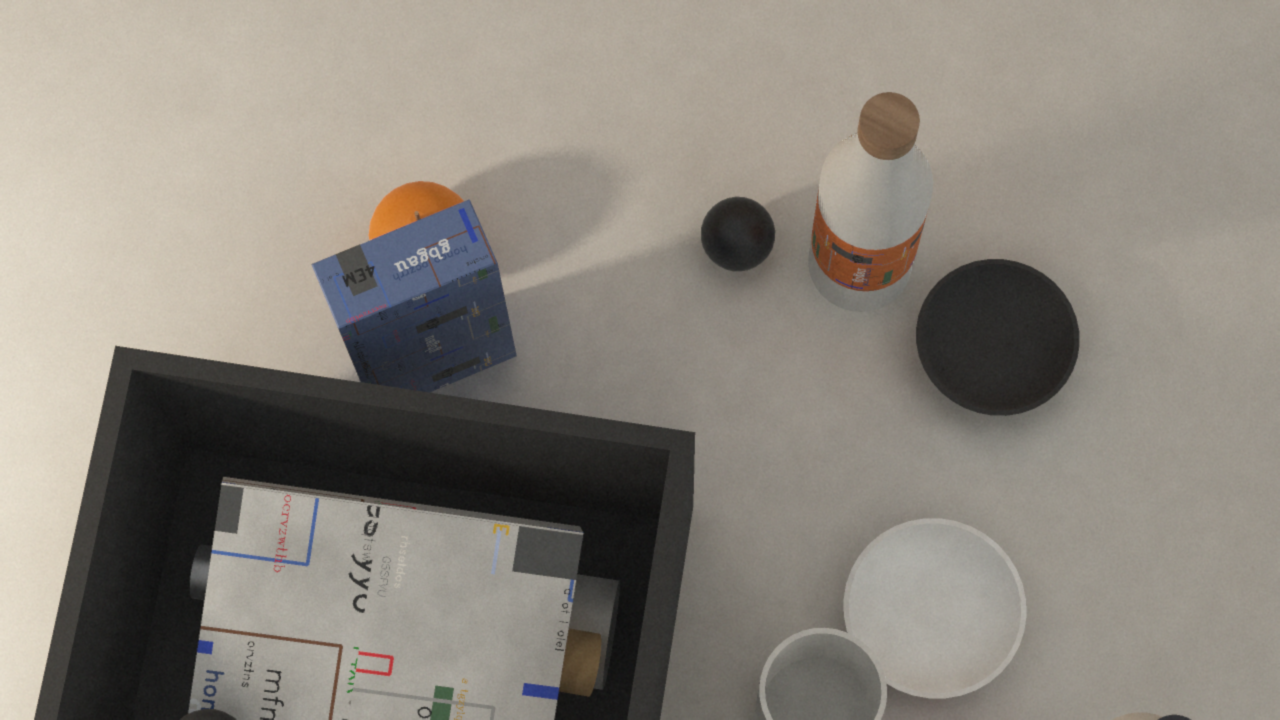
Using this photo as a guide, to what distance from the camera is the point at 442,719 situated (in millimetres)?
1413

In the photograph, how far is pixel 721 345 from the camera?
158.1 centimetres

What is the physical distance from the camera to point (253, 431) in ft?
4.914

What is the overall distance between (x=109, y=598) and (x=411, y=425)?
181mm

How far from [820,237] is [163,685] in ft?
1.445

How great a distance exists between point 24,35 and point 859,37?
496mm

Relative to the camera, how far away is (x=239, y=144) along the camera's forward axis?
5.309 ft

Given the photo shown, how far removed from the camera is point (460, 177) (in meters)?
1.611

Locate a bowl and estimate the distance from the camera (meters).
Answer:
(997, 337), 1.576 meters

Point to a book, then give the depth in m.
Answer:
(381, 609), 1.404 m

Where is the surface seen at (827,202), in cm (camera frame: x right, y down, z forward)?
(9.9, -8.3, 145.5)

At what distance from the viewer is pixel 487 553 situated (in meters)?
1.407

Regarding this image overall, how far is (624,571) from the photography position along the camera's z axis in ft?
5.062

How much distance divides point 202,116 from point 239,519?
0.328 metres

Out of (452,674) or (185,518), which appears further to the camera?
(185,518)

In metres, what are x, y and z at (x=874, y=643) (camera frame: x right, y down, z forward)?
(0.130, 0.157, 1.524)

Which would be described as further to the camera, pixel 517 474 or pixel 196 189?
pixel 196 189

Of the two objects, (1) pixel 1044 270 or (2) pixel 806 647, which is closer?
(2) pixel 806 647

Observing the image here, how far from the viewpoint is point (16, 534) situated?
1.556 meters
